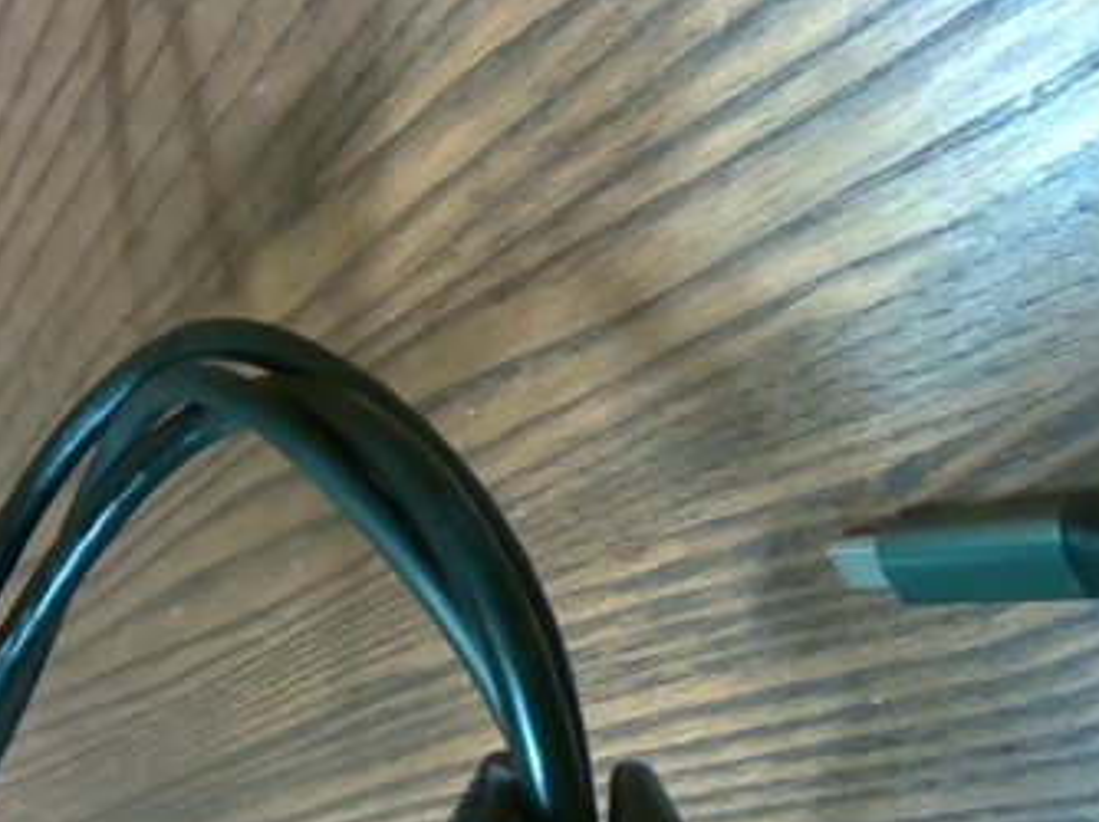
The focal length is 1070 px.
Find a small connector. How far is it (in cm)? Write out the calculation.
Location: (1047, 547)
Endpoints: (1041, 497), (1049, 599)
Apparent size = sqrt((1049 - 1041)^2 + (599 - 497)^2) = 102 px
Physical size ≈ 1.1 cm
Distance = focal length * physical size / apparent size = 1070 * 1.1 / 102 = 11.5 cm
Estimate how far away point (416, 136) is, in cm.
14.4
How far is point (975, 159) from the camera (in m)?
0.106
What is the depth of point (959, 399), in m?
0.113
